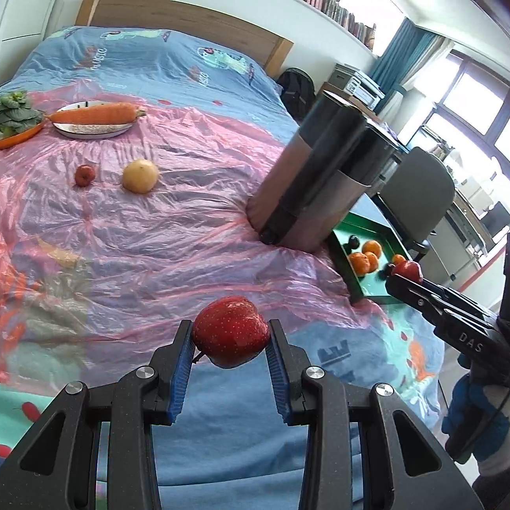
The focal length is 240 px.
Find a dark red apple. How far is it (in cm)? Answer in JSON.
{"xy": [230, 332], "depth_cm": 9.9}
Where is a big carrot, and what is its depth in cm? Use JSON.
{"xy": [112, 112], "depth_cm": 37.6}
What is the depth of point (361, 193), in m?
0.295
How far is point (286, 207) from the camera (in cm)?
26.2
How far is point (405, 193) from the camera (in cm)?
106.0
